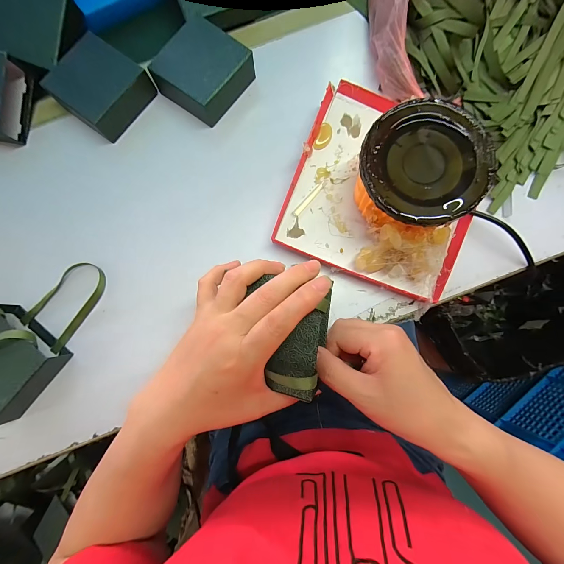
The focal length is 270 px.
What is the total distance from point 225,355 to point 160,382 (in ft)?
0.20

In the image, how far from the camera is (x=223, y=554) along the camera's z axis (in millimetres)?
180

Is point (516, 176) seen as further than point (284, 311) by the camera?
Yes

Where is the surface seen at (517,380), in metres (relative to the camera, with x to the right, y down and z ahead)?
(0.652, 0.272, 0.741)

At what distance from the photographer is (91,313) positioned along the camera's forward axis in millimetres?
312

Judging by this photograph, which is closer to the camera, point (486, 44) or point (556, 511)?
point (556, 511)

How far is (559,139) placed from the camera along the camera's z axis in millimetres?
307

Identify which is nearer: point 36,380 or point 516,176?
point 36,380

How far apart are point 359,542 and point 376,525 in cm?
1.7

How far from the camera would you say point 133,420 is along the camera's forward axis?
0.21m

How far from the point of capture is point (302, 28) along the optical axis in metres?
0.36

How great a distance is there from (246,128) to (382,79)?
0.18 metres

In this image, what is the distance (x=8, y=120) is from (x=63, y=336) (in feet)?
0.93

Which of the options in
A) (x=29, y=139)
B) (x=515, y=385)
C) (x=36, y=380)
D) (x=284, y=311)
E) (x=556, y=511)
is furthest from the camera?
(x=515, y=385)

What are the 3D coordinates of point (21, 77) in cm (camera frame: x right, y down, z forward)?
(-33.3, -26.1, 34.3)

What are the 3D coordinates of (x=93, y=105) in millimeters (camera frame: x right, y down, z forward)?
(-217, -204, 310)

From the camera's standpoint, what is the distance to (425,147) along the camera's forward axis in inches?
9.85

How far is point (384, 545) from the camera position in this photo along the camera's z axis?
0.597ft

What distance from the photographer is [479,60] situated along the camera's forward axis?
328 mm

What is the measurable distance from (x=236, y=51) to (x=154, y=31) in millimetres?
201

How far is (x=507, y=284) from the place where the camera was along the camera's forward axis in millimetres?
861

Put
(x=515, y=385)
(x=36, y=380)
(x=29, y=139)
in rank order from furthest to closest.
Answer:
(x=515, y=385)
(x=29, y=139)
(x=36, y=380)

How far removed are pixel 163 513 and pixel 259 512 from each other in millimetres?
120
